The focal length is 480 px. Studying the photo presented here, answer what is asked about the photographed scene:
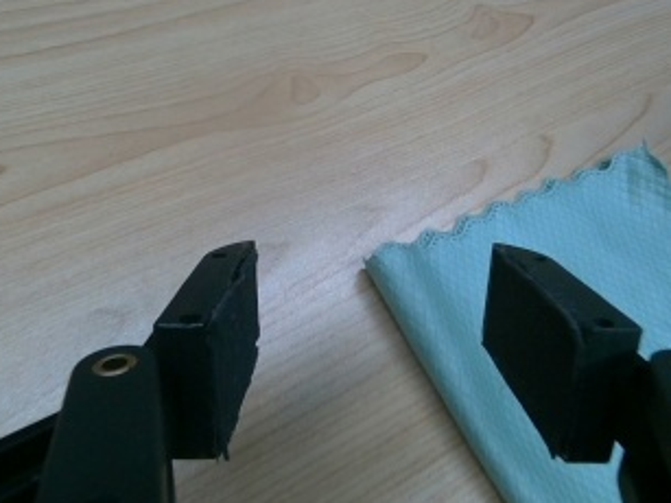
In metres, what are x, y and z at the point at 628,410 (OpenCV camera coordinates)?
(0.042, 0.023, 0.069)

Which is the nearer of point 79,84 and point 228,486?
point 228,486

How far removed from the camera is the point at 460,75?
199 mm

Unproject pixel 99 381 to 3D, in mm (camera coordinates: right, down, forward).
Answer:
(-32, 17, 62)

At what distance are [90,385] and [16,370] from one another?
0.258ft

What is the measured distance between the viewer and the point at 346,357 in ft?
0.444

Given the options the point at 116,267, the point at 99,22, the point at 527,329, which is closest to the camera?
the point at 527,329

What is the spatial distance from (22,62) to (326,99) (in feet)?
0.365

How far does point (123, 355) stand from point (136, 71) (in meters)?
0.141

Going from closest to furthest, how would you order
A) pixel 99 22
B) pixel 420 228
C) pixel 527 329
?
1. pixel 527 329
2. pixel 420 228
3. pixel 99 22

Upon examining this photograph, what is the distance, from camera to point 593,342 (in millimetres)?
68

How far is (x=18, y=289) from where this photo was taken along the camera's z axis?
0.427 feet

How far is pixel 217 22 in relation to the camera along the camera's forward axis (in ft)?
0.633

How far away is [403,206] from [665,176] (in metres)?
0.111

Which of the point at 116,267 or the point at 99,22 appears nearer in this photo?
the point at 116,267

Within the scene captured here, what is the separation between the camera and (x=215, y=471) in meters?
0.117

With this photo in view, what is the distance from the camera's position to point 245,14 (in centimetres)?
19.8

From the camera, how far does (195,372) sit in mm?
70

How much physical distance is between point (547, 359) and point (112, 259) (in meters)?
0.119

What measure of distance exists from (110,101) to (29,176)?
3.8 cm

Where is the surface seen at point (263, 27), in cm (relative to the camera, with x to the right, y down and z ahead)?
(-3.0, -9.3, 19.6)

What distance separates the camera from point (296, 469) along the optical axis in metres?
0.120

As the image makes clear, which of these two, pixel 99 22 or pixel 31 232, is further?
pixel 99 22
